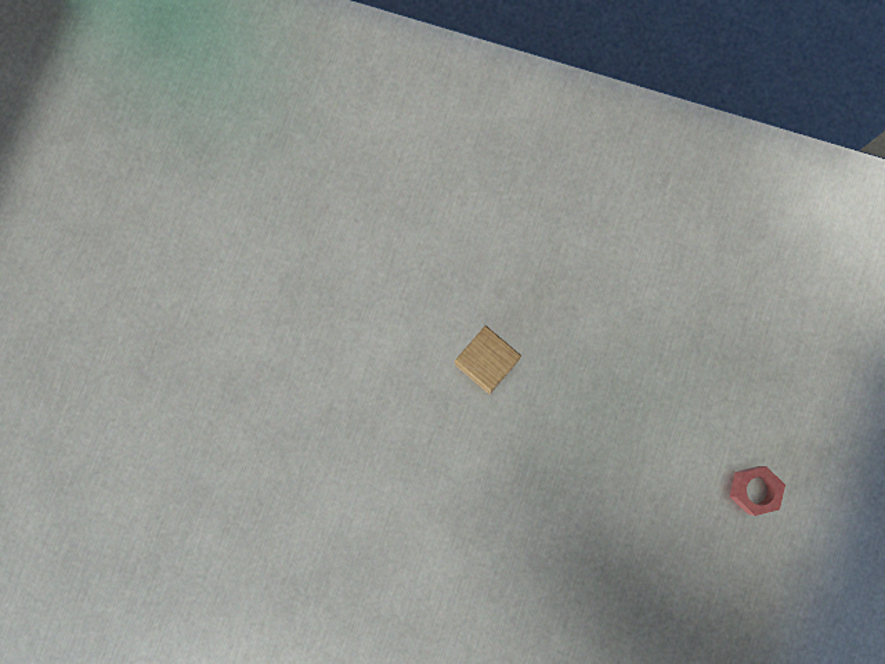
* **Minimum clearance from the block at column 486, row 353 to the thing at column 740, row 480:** 7 inches
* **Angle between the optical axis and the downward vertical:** 8°
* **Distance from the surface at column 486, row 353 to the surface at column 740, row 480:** 8 inches
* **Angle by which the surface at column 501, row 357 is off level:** 0°
